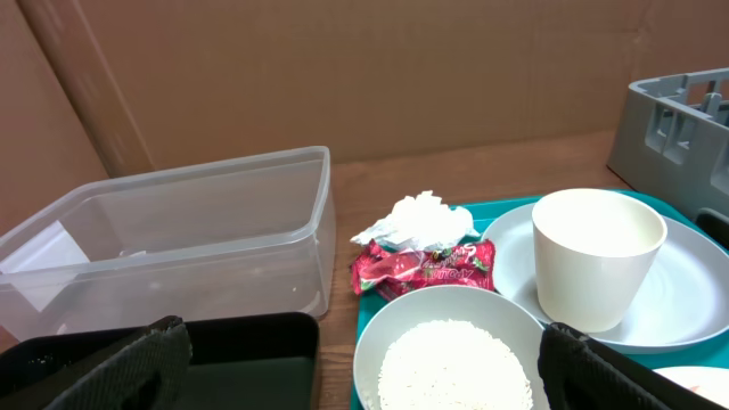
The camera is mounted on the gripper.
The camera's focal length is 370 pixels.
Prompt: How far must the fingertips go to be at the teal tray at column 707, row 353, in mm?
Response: The gap is 276 mm.

